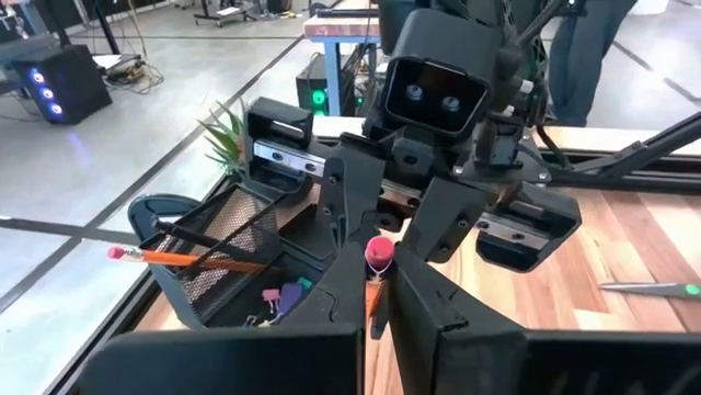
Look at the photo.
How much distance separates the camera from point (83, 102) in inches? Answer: 108.0
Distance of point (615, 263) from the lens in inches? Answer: 14.4
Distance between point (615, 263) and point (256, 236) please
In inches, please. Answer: 14.3
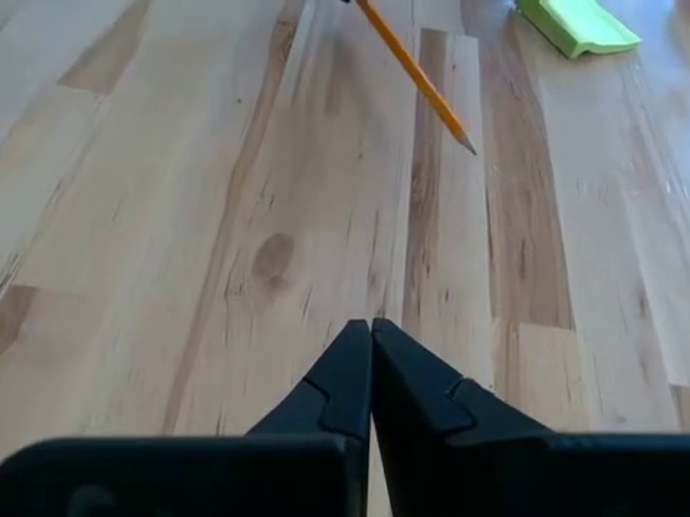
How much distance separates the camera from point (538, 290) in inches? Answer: 9.7
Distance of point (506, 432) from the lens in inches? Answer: 2.3
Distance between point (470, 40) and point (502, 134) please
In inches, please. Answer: 3.7
